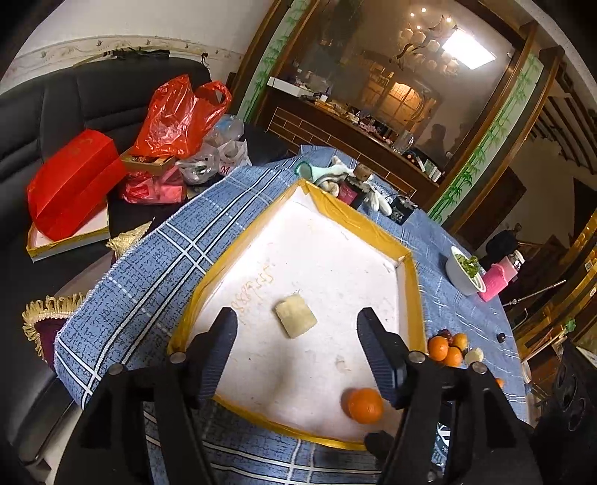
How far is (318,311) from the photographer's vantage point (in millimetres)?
242

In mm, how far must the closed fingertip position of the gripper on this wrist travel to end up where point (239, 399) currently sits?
90

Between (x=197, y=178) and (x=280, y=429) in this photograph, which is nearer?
(x=280, y=429)

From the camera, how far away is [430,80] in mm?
933

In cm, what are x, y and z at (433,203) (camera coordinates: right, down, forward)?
(82.4, -29.1, 120.1)

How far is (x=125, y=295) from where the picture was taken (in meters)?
0.14

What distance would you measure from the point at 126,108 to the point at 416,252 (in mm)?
1178

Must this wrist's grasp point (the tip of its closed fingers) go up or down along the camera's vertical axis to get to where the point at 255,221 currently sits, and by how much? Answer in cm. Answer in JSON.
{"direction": "up", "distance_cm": 6.4}

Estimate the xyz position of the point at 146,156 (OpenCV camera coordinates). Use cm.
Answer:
(-50.1, -31.2, 59.2)

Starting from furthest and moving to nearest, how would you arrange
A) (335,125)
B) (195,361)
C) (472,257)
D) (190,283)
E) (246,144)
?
(335,125), (246,144), (472,257), (190,283), (195,361)

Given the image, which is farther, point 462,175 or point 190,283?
point 462,175

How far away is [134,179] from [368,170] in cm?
68.1

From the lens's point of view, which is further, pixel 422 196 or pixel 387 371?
pixel 422 196

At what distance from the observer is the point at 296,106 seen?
3.814 feet

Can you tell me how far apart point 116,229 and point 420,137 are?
5.230 feet

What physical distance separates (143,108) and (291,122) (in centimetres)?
84.6

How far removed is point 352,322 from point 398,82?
1.47 metres

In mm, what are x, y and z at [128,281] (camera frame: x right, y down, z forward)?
(-132, 24, 143)

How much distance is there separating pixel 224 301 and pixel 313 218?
8.49 inches

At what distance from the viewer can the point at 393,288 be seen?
0.34 meters

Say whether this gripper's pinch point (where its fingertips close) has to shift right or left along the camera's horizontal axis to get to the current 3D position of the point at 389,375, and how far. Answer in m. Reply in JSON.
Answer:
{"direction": "right", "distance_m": 0.033}

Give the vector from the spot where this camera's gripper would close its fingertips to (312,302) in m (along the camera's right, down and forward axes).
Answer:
(0.016, 0.021, 0.117)

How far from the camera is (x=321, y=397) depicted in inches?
6.81

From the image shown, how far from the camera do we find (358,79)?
111.1 cm

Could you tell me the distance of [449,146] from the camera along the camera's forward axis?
3.636 ft

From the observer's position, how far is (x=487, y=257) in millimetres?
2537

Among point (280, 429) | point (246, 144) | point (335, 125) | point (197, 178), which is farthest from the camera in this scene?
point (335, 125)
